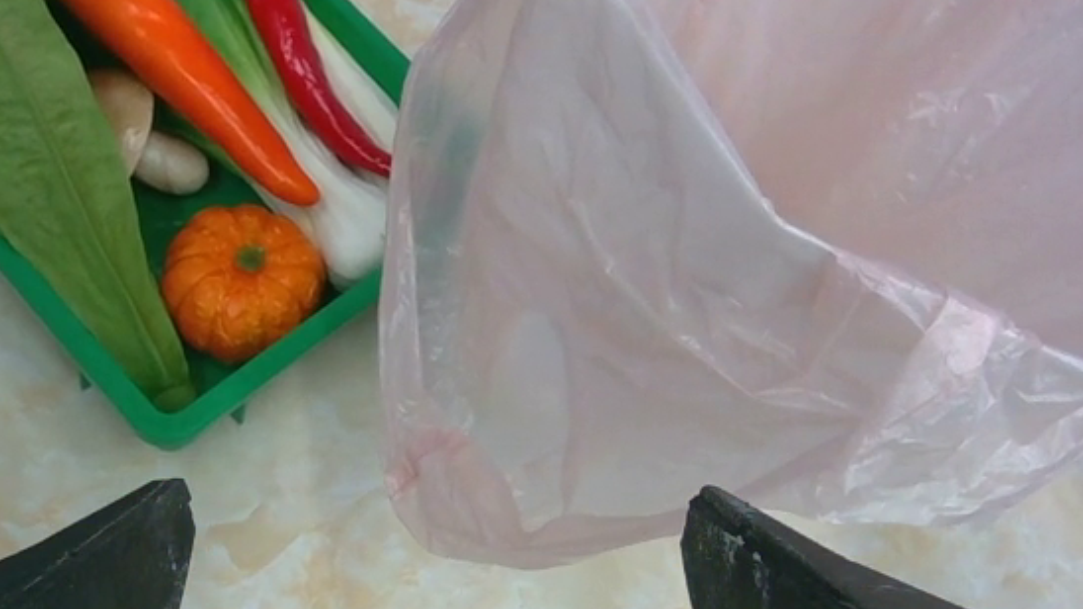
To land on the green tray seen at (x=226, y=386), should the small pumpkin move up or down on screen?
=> down
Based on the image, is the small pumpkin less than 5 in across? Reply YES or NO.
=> YES
